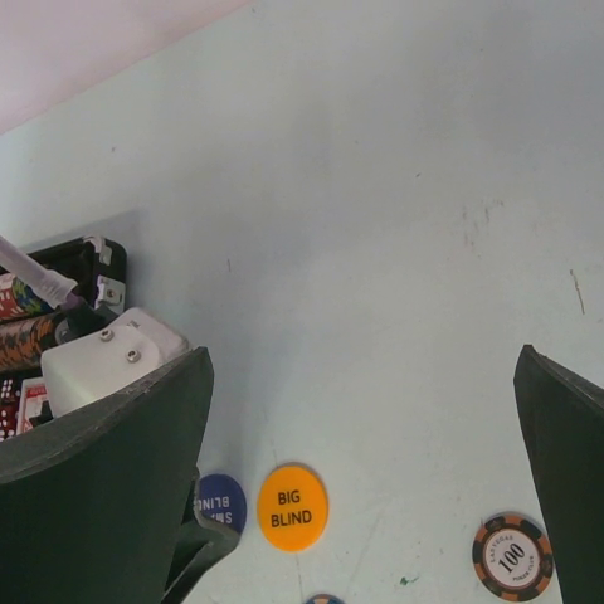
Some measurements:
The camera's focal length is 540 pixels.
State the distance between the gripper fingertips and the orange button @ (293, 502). 20.9 centimetres.
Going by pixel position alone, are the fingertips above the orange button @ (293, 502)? Yes.
